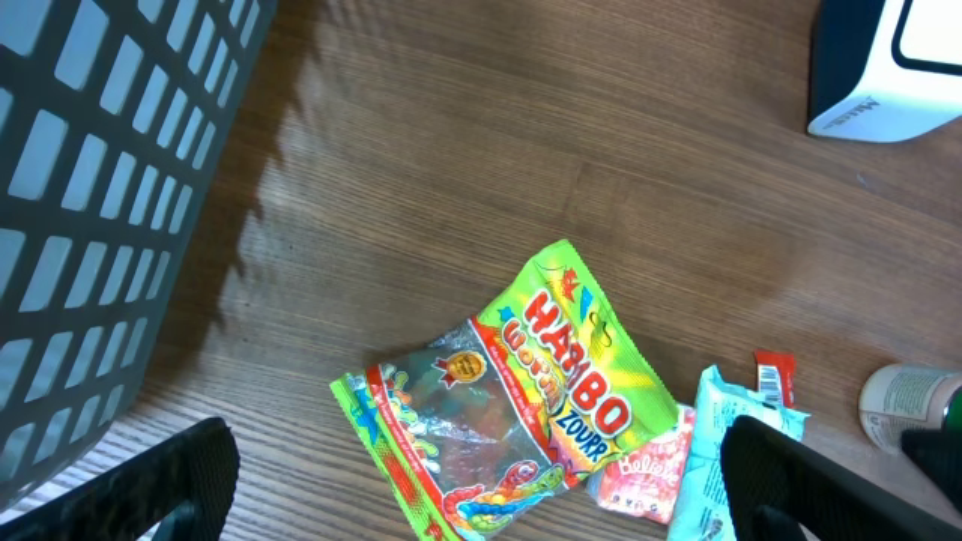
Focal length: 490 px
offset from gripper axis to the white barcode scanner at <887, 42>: Right: 251 millimeters; up: 68 millimeters.
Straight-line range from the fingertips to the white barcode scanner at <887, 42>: 369 millimeters.
